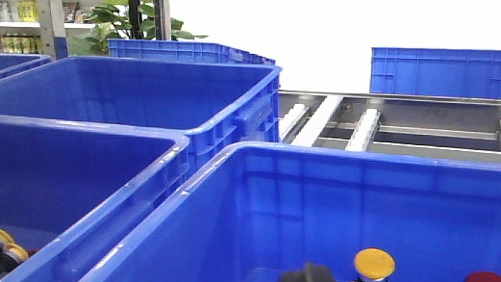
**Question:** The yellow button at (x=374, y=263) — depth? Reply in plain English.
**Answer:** From where the picture was taken, the yellow button at (x=374, y=263) is about 43.4 centimeters away.

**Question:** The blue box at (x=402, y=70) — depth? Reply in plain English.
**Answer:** From where the picture was taken, the blue box at (x=402, y=70) is about 119.6 centimeters away.

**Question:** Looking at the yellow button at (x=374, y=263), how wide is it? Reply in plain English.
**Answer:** In reality, the yellow button at (x=374, y=263) is 3.6 centimeters wide.

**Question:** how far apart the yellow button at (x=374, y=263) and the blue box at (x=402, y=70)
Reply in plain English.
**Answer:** Between the yellow button at (x=374, y=263) and the blue box at (x=402, y=70), the distance is 85.8 centimeters.

